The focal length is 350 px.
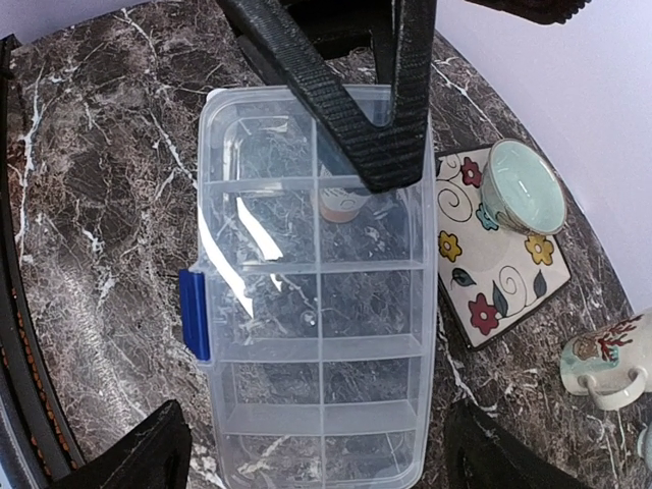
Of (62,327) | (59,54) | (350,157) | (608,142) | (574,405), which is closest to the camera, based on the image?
(350,157)

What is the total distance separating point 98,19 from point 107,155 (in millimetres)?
287

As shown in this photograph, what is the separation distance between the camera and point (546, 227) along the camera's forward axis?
0.320 m

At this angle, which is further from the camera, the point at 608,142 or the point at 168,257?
the point at 608,142

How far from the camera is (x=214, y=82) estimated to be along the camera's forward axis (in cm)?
37.4

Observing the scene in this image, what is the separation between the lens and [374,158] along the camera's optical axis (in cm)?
8.4

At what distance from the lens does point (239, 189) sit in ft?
0.297

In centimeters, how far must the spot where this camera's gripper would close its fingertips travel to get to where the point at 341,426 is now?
0.8

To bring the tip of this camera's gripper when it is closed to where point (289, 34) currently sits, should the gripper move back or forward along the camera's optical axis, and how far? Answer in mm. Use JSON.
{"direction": "back", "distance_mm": 19}

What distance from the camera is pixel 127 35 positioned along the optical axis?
380mm

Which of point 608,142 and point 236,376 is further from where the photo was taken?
point 608,142

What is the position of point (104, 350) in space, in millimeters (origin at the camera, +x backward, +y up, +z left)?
(-243, -87, 175)

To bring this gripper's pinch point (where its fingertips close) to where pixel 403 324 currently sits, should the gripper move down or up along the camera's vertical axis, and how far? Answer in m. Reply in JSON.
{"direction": "up", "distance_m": 0.030}

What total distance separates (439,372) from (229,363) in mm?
268

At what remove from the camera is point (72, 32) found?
0.364 meters

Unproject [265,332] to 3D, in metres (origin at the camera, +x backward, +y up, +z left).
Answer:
(-0.093, -0.024, 0.014)

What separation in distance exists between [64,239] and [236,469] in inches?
11.00

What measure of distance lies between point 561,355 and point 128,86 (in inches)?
24.19

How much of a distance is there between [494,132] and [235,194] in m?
0.492

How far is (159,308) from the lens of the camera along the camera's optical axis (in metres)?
0.269

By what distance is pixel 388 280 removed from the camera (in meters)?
0.092

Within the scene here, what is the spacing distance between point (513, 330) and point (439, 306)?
0.341ft

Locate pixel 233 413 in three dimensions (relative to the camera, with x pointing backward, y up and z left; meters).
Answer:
(-0.095, -0.050, 0.025)

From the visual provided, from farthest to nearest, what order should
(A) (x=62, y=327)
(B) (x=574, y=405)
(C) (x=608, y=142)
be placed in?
(C) (x=608, y=142)
(B) (x=574, y=405)
(A) (x=62, y=327)

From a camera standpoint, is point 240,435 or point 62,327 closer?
point 240,435

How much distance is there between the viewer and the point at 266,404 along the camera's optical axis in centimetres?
9.5

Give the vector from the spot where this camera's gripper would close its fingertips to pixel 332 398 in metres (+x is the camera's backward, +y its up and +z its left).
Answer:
(-0.001, 0.007, -0.004)
